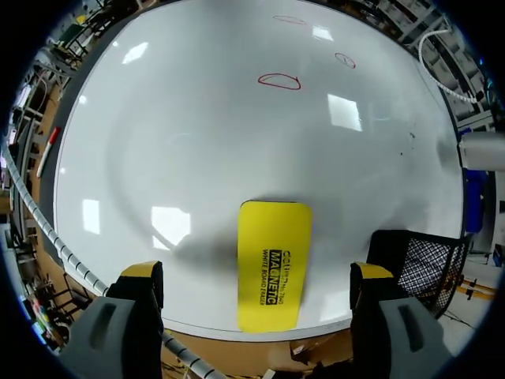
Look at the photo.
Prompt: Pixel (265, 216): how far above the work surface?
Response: 25 mm

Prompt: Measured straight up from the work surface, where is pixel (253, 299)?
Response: 26 mm

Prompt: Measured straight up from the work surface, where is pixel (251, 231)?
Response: 25 mm

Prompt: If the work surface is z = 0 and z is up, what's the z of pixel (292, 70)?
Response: 0 mm

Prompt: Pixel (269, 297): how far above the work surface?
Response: 26 mm

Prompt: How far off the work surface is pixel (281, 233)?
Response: 26 mm

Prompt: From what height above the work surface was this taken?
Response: 132 mm

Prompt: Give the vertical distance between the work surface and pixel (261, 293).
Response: 26 mm

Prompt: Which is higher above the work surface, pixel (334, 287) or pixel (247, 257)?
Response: pixel (247, 257)

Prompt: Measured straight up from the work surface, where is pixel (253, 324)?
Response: 26 mm

